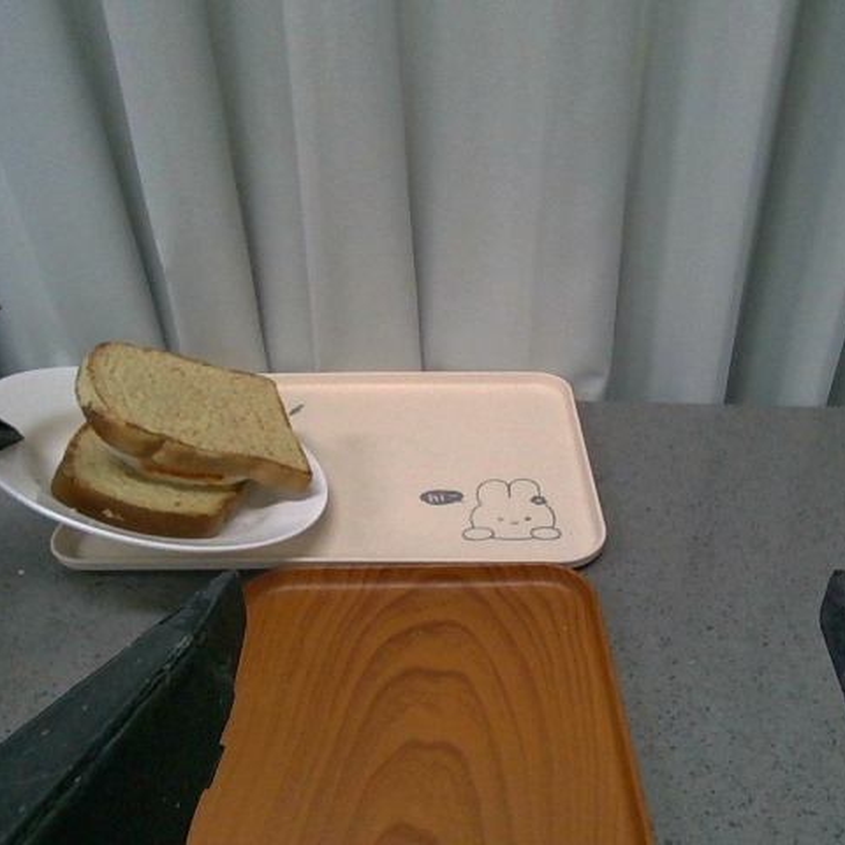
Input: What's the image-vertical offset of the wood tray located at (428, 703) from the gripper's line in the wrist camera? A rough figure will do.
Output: 24 cm down.
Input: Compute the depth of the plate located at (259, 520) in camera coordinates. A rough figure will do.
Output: Around 47 cm.
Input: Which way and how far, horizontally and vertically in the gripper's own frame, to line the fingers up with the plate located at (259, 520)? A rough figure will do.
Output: 14 cm left and 21 cm down.
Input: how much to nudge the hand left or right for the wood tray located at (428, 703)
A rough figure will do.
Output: 3 cm left.
